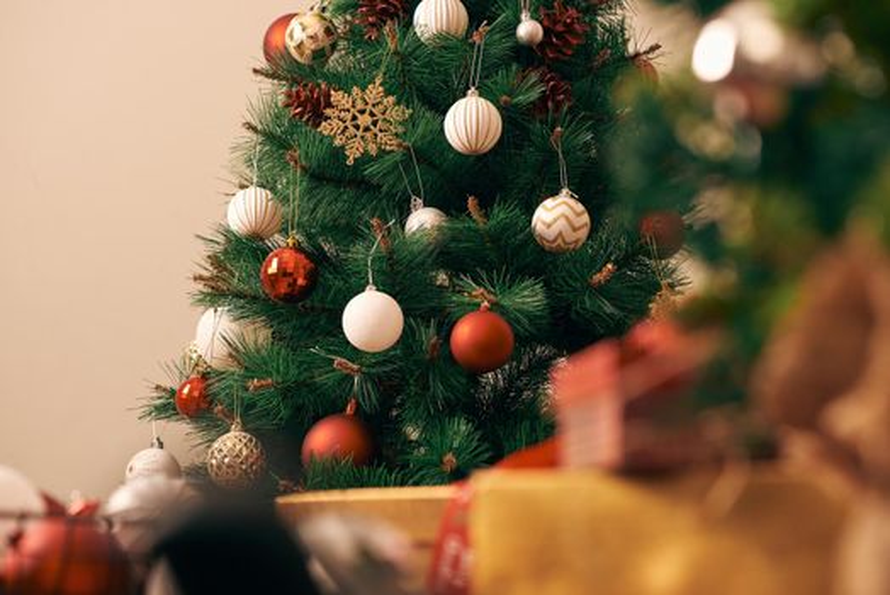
- Is the width of the white ribbed ball ornament near [223, 337] above 0.04 m?
- yes
- how far apart the white christmas ball ornament near [146, 510] and the white ribbed ball ornament near [223, 337]
Give it in metres. Reply in plain English.
- Somewhere around 0.6 m.
- Is it the white christmas ball ornament near [146, 510] or the white ribbed ball ornament near [223, 337] that's farther from the camera? Reply in plain English.
- That would be the white ribbed ball ornament.
- The gold glitter snowflake ornament near [364, 121]: how long? Give it in metres. Reply in plain English.
- around 0.1 m
- How long would the ornament hanging string near [292, 203] be if I held it up to a ruler? Give it in metres. Reply in plain English.
- About 0.1 m.
